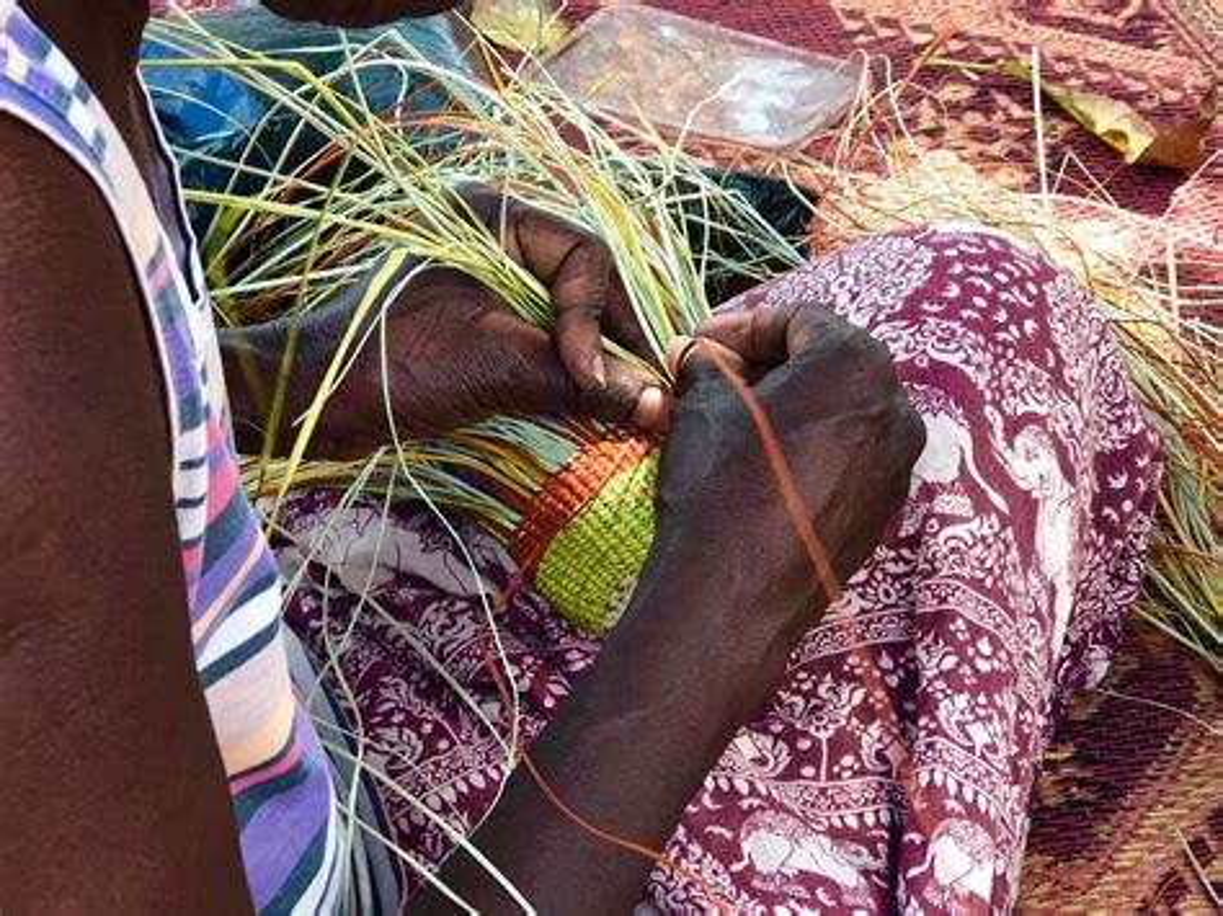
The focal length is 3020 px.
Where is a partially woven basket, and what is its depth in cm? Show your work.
Location: (592, 530)
Endpoints: (566, 617), (623, 434)
Apparent size = √((623 - 566)² + (617 - 434)²) = 192 px
Physical size ≈ 9.0 cm
Distance = focal length × physical size / apparent size = 3020 × 9.0 / 192 = 141.6 cm
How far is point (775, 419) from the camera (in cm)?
132.3
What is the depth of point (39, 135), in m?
0.981
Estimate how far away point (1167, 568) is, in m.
1.744
